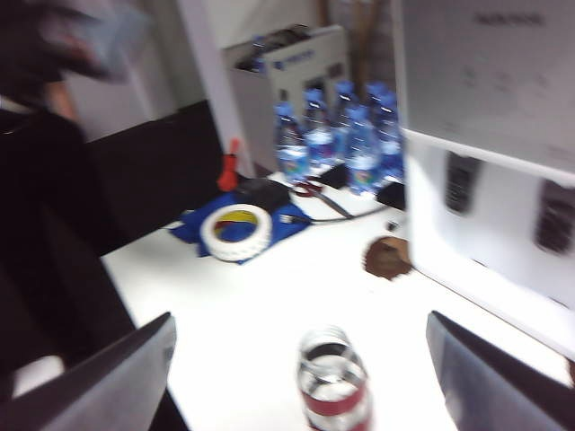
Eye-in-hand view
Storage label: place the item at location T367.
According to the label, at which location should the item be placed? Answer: The item should be placed at location T367.
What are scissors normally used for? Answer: Cutting materials such as paper
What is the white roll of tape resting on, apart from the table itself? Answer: The roll of tape is resting partly on a blue item that looks like cloth.
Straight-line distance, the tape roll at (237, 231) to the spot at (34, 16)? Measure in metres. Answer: 0.456
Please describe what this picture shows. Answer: A gripper is positioned above a white table that holds a clear container with a red band, a roll of tape, scissors, a group of plastic bottles with blue caps, and white box-like equipment.
